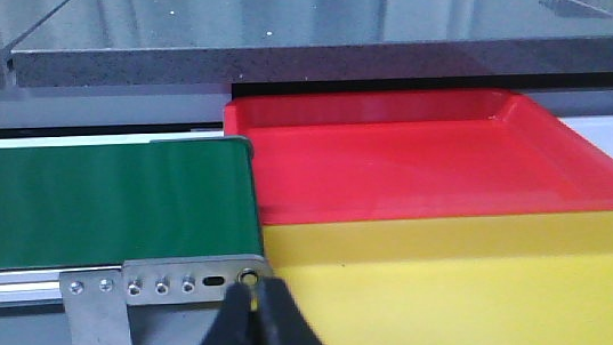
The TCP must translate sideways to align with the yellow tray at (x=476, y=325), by 0.135 metres right.
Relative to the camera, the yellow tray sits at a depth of 0.350 metres.
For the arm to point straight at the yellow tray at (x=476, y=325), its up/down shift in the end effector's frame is 0.141 metres down.
